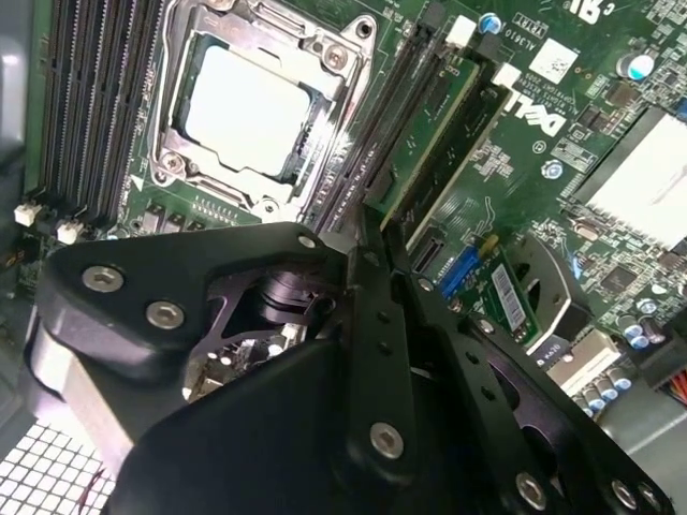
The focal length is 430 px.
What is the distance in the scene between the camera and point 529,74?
0.16 meters

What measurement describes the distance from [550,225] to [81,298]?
0.18 m

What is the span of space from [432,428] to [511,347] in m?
0.05

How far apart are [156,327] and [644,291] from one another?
8.54 inches

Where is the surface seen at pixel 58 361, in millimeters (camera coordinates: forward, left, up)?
(70, 47, -18)

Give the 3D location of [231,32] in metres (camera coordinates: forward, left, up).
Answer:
(0.154, 0.040, 0.081)

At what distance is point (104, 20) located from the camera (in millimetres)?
160

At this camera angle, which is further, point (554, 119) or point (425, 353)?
point (554, 119)

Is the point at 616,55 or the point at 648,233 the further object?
the point at 648,233

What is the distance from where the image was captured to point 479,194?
18.3cm

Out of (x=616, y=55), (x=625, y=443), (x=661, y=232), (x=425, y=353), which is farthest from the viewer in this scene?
(x=625, y=443)

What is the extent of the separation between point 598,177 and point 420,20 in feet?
0.31

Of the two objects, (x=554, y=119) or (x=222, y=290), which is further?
(x=554, y=119)

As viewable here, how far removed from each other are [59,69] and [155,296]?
0.15m

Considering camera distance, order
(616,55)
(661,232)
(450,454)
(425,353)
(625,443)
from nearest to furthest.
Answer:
(450,454)
(425,353)
(616,55)
(661,232)
(625,443)

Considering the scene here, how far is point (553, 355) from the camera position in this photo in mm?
135

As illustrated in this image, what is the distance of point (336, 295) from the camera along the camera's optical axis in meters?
0.12

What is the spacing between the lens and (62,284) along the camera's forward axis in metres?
0.07

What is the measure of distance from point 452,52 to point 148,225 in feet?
0.50

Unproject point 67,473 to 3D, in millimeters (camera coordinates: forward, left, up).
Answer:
(190, 124, -99)

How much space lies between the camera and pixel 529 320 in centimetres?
13.7

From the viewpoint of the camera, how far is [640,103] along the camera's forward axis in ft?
0.52

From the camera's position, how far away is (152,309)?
71 mm
